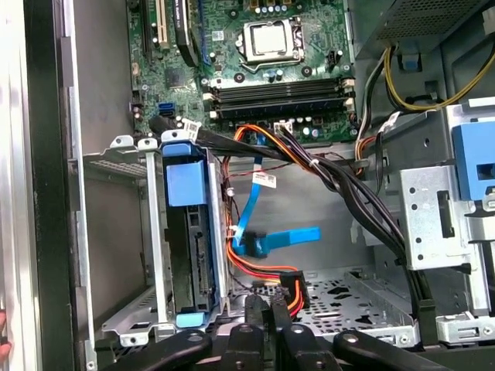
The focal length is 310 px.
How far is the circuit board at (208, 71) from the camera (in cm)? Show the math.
True size ≈ 24.2 cm
Edge pixels: (131, 71), (352, 71)
Apparent size = 352 − 131 = 221 px
Depth = focal length × true size / apparent size = 310 × 24.2 / 221 = 33.9 cm
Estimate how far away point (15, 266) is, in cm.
35.0
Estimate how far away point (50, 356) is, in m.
0.170
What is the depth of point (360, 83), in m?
0.343
